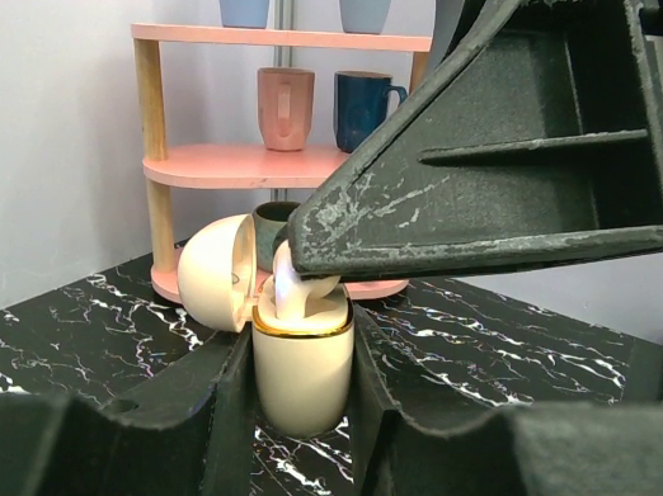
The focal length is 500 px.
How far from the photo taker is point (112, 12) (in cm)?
65.9

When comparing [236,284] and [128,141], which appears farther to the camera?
[128,141]

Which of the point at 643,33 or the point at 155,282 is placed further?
the point at 155,282

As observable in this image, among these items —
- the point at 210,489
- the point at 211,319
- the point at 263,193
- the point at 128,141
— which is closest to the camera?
the point at 210,489

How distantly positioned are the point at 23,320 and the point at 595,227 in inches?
27.30

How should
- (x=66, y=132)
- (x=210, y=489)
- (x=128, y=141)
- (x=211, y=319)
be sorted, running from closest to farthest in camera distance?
(x=210, y=489) → (x=211, y=319) → (x=66, y=132) → (x=128, y=141)

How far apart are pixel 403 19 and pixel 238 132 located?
350mm

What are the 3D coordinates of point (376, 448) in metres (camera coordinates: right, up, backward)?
(0.007, -0.030, -0.074)

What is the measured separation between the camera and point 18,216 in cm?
62.9

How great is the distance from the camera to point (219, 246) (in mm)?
101

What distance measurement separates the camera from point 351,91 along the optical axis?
696 millimetres

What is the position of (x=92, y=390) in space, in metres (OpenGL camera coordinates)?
(-0.259, -0.154, -0.518)

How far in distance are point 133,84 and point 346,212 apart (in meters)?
0.72

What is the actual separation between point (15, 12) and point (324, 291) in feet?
2.14

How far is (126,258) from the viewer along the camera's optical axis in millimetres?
797

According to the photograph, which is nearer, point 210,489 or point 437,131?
point 210,489

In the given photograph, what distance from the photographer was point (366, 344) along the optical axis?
10.9 centimetres

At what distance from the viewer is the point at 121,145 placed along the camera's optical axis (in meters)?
0.73

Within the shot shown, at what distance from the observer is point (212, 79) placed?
840mm

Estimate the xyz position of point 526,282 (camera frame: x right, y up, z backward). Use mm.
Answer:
(319, -56, -826)

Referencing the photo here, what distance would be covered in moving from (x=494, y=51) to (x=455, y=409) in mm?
82

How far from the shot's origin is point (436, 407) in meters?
0.07

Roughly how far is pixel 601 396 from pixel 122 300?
2.052ft
